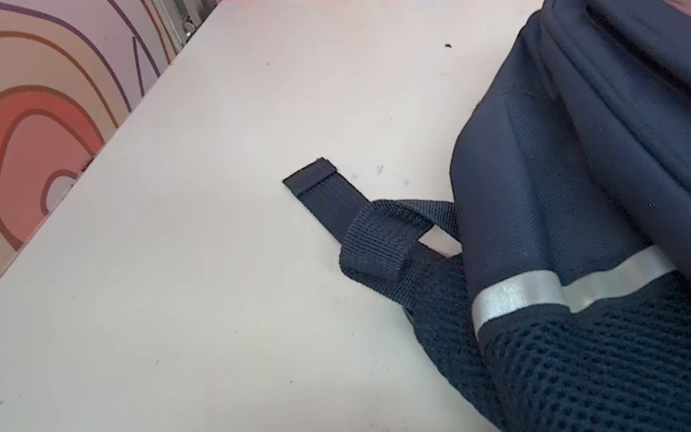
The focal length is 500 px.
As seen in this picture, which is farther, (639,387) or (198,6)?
(198,6)

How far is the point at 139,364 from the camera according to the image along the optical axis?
22.1 cm

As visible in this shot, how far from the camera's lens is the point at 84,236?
283mm

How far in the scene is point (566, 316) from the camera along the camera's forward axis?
13.4 centimetres

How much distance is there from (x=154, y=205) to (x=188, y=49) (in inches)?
6.23

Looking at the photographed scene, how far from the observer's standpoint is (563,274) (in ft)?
0.477

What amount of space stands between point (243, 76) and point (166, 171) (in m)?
0.091

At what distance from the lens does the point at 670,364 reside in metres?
0.111

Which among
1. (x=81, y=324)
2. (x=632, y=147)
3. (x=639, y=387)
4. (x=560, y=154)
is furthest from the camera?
(x=81, y=324)

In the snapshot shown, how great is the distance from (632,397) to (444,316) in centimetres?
7.9

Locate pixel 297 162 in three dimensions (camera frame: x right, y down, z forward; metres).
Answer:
(-0.024, -0.027, 0.289)

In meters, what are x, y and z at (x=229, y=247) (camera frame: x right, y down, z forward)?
(-0.053, 0.015, 0.255)

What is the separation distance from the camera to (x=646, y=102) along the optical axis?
0.142 m

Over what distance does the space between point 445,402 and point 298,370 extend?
0.059m

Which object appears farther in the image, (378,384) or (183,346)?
(183,346)

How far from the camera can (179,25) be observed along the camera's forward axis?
47.3 centimetres

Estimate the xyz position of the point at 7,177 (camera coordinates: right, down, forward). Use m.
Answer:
(-0.193, -0.019, 0.341)

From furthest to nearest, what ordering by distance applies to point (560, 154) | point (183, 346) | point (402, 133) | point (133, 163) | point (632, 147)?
1. point (133, 163)
2. point (402, 133)
3. point (183, 346)
4. point (560, 154)
5. point (632, 147)

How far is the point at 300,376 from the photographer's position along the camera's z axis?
198 millimetres

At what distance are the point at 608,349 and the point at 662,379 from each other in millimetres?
15

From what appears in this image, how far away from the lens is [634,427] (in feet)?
0.344

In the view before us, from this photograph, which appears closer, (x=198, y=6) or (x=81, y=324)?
(x=81, y=324)

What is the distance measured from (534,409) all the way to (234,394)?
12.0 cm
